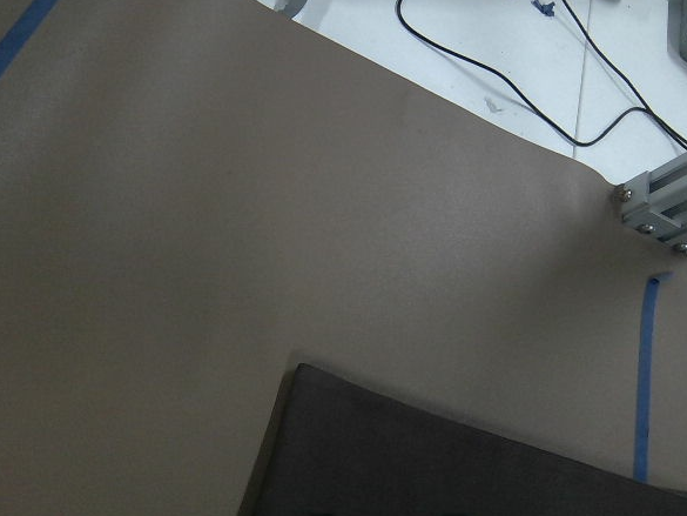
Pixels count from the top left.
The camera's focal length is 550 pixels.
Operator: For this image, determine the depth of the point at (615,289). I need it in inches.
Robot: Somewhere near 13.9 in.
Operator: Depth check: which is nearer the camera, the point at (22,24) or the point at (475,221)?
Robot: The point at (22,24), it seems.
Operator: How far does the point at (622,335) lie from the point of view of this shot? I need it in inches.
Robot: I'd say 13.5 in.
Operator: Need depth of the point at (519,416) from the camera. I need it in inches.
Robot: It's roughly 11.7 in from the lens.
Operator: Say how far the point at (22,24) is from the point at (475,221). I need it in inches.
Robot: Straight line: 10.4 in.
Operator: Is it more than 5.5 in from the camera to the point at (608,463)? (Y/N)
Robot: Y
